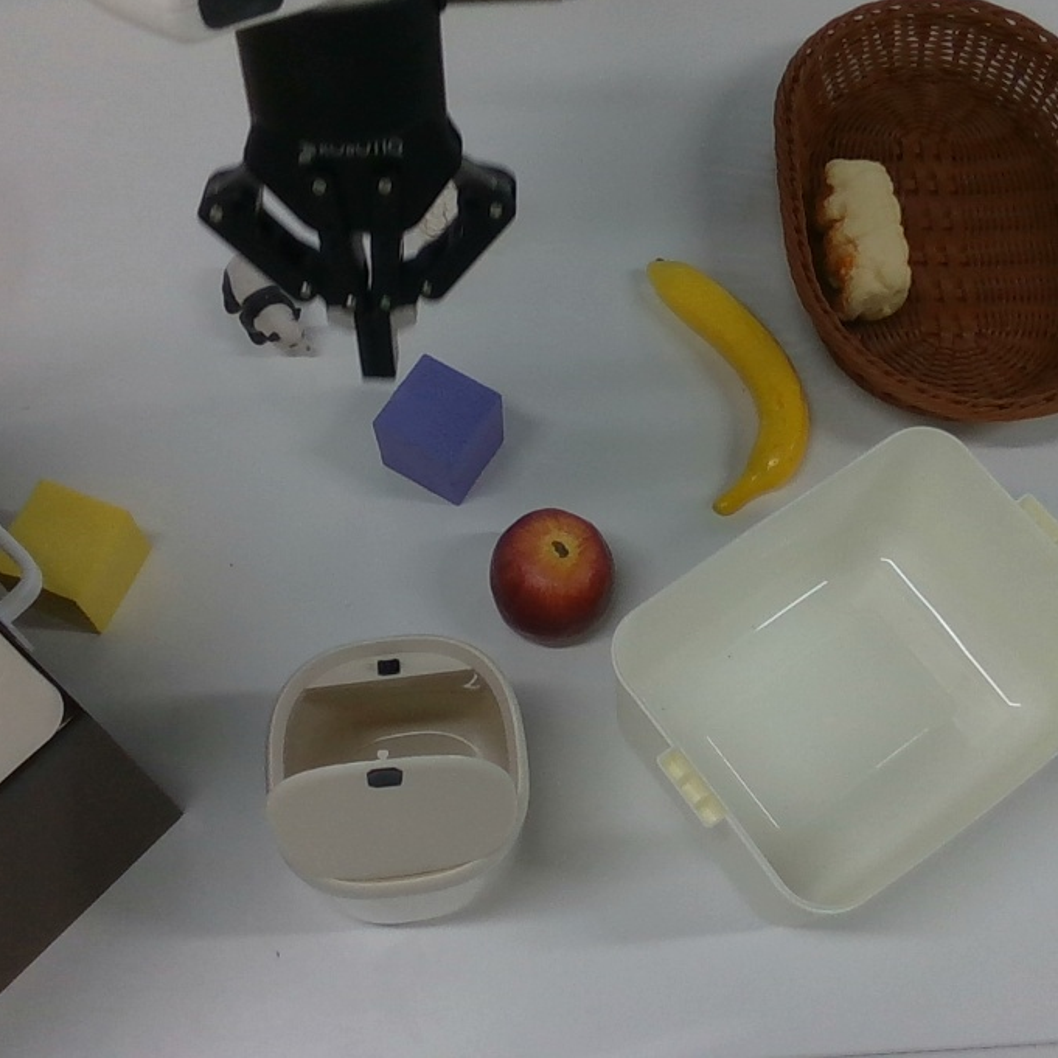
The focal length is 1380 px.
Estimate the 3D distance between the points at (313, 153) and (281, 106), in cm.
3.7
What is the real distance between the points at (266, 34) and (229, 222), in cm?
9.3
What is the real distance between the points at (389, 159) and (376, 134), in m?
0.033
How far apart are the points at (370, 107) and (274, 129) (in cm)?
3.8
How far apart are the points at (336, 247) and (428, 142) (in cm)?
5.8
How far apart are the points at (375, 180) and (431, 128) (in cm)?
2.9
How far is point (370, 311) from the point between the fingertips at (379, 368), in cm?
3.0
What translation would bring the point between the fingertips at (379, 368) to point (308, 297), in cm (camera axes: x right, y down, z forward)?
-2.4, -2.6, -4.1
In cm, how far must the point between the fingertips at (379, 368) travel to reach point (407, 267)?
5.5
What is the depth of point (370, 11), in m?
0.478
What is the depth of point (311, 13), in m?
0.485
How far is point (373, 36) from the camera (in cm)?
47.3
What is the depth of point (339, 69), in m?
0.477
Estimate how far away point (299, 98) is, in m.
0.485
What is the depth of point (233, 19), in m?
0.434
